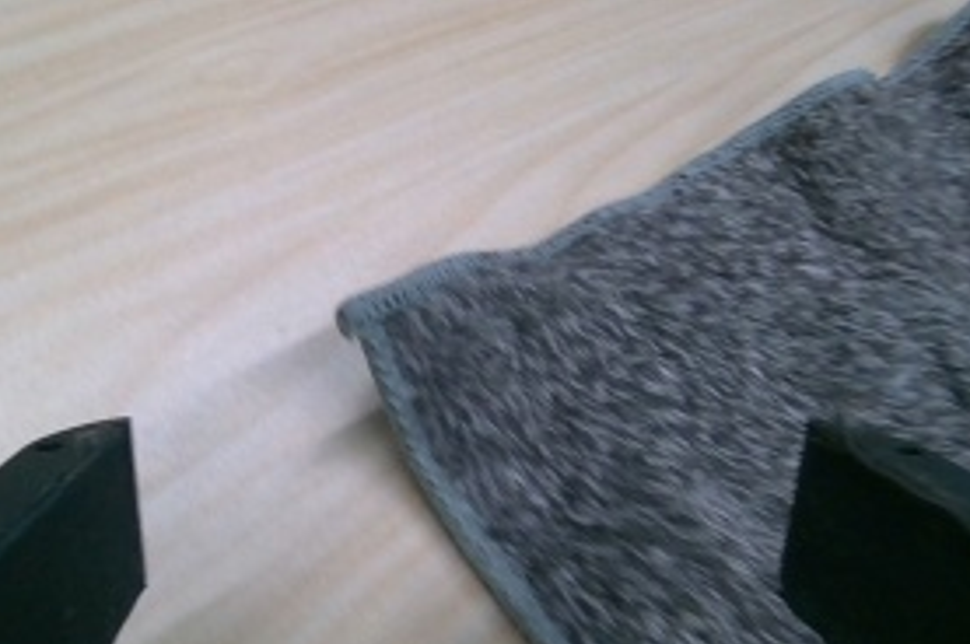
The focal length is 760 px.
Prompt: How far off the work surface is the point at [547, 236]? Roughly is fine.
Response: 0 centimeters

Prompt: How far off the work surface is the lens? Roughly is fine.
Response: 13 centimeters

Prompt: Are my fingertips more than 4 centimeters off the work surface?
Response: no

